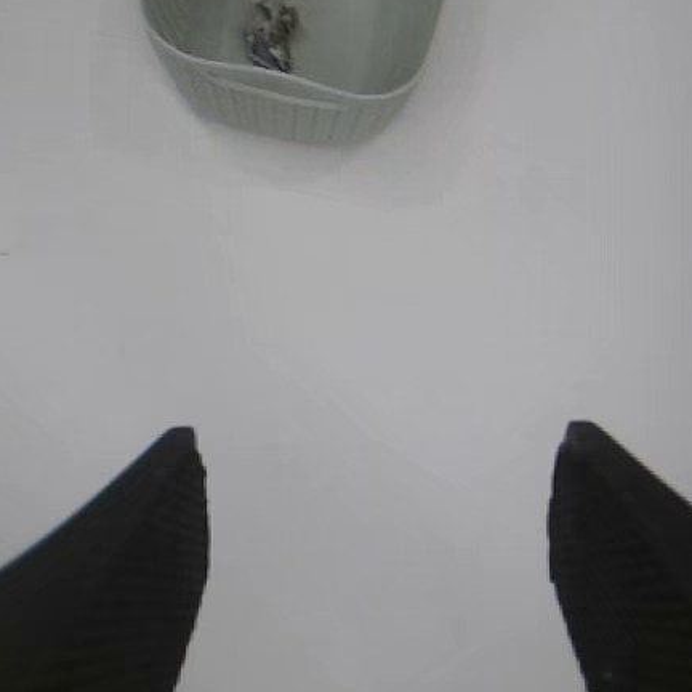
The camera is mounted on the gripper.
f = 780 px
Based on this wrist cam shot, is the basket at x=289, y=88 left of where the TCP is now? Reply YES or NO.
YES.
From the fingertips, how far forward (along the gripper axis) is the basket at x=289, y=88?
Approximately 300 millimeters.
